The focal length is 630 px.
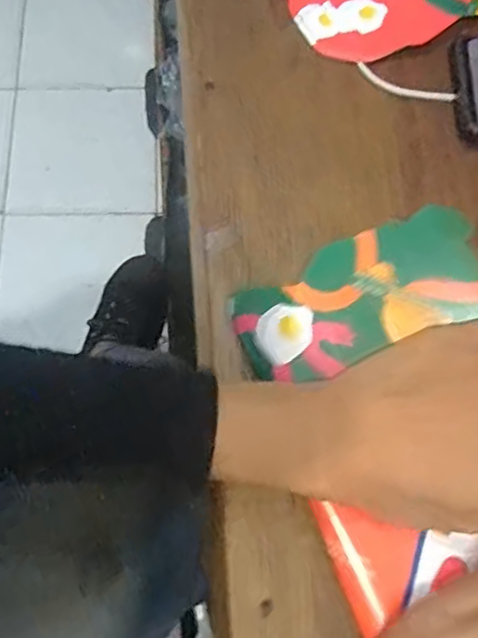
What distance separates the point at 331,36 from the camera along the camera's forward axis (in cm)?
41.4

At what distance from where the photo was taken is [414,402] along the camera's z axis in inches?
11.65

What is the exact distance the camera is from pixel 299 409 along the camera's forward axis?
11.65 inches

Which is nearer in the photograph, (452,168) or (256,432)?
(256,432)

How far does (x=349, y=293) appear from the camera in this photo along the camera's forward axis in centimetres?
32.7

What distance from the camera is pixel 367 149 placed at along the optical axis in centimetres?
39.2

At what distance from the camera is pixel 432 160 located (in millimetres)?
393

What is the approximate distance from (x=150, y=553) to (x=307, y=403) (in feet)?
0.553

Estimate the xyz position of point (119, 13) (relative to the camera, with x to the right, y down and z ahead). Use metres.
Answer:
(-0.292, -0.753, 1.444)

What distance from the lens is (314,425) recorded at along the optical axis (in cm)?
29.3

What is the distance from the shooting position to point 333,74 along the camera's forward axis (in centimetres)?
40.7

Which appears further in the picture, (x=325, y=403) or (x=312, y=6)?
(x=312, y=6)

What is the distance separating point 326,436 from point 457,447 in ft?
0.175

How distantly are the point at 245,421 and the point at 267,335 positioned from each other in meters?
0.053

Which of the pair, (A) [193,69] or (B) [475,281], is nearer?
(B) [475,281]

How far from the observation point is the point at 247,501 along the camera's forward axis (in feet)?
1.066

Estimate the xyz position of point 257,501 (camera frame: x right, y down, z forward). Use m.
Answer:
(0.007, 0.085, 0.325)

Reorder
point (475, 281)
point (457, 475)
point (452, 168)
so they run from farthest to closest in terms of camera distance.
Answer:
point (452, 168), point (475, 281), point (457, 475)

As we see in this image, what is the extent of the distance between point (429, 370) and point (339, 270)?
0.063 meters

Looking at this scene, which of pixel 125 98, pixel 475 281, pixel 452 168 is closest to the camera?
pixel 475 281

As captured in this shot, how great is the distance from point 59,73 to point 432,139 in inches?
53.37

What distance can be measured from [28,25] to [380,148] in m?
1.325

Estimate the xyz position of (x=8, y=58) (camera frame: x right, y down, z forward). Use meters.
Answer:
(-0.581, -0.658, 1.472)
